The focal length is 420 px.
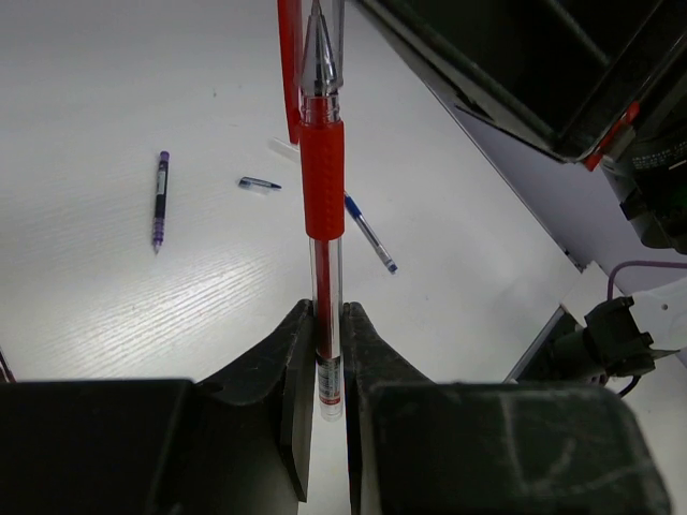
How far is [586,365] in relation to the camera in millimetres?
541

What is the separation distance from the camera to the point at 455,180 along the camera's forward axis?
0.70m

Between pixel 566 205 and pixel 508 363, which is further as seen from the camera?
pixel 566 205

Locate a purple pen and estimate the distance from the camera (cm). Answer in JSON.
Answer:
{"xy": [159, 200], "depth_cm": 40.9}

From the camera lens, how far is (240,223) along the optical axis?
0.45 meters

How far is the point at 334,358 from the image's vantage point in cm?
13.3

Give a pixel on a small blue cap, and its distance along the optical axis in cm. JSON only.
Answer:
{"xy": [260, 184], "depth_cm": 48.7}

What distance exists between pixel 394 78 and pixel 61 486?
0.82 metres

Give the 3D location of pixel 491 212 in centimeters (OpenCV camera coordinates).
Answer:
(24.4, -8.6, 70.8)

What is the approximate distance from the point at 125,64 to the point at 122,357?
0.34 metres

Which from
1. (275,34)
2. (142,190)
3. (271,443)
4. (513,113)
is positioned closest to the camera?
(271,443)

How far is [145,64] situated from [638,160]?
513mm

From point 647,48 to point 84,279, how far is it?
38.8cm

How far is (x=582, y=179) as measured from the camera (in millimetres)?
750

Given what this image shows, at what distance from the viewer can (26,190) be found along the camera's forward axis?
14.08 inches

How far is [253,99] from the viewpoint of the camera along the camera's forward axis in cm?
55.5

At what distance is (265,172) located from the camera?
1.653 feet

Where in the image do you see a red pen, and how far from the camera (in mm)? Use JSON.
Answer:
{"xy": [322, 182], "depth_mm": 99}

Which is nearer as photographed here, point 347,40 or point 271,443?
point 271,443

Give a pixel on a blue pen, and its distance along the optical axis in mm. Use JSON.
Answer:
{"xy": [371, 233], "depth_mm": 541}

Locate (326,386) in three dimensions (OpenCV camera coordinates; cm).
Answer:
(-0.7, 4.1, 13.9)
